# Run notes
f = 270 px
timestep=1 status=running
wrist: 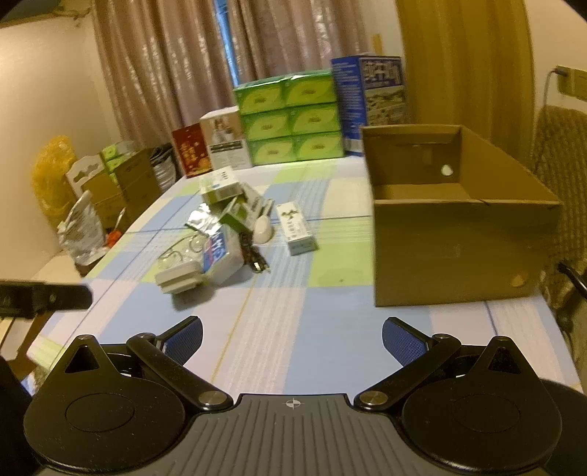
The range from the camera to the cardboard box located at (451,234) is 21.8 cm.
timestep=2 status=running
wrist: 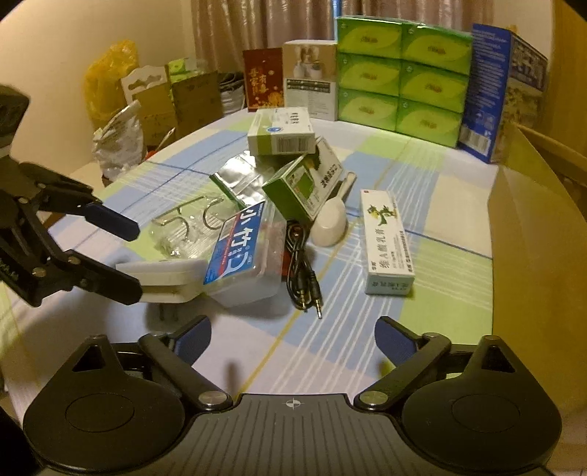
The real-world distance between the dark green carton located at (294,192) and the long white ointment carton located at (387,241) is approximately 9.8 cm.
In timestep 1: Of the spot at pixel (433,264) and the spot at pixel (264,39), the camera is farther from the spot at pixel (264,39).
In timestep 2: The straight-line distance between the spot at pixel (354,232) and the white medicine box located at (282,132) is 12.6 cm.
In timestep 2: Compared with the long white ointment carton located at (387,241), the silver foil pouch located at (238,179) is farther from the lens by 6.3 cm.
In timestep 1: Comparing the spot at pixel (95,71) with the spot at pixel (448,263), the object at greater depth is the spot at pixel (95,71).
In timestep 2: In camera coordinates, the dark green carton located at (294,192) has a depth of 25.6 cm.
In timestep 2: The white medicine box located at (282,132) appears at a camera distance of 26.2 cm.
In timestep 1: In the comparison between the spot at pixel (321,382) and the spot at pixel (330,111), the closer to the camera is the spot at pixel (321,382).
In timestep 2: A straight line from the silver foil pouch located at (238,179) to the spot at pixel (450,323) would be 24.9 cm long.
